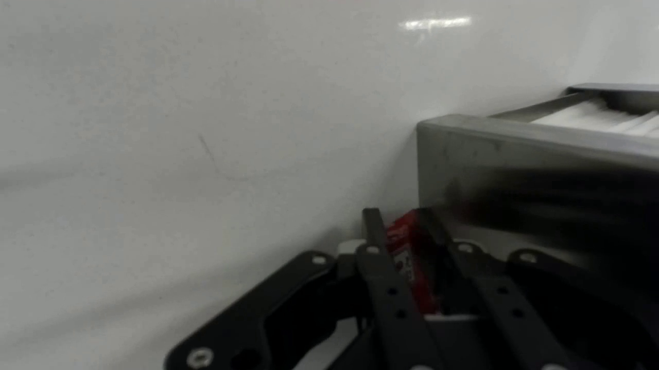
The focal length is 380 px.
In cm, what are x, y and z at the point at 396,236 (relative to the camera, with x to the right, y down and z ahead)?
(3.0, 2.3, 17.7)

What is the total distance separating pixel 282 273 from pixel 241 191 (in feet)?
0.17

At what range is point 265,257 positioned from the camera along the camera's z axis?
0.17 meters

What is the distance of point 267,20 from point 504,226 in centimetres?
12.0

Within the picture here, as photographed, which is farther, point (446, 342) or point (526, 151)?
point (526, 151)

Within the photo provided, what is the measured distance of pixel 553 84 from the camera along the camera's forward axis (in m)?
0.22

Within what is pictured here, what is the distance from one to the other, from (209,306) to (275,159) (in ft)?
0.23

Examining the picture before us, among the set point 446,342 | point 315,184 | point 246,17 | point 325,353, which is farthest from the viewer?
point 325,353

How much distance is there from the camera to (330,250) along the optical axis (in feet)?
0.60

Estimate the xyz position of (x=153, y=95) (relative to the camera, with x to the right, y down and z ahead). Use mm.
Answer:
(-61, -31, 129)

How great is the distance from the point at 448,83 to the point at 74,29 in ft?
0.50

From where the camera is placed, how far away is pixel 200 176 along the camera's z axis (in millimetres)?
144

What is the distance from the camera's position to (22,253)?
12.5 centimetres

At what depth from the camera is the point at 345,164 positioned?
172 mm

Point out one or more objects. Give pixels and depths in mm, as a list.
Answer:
- metal napkin holder (452, 154): 166 mm

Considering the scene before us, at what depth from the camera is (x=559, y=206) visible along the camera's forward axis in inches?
4.97

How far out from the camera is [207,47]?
13.2 cm

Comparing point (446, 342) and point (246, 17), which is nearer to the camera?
point (446, 342)
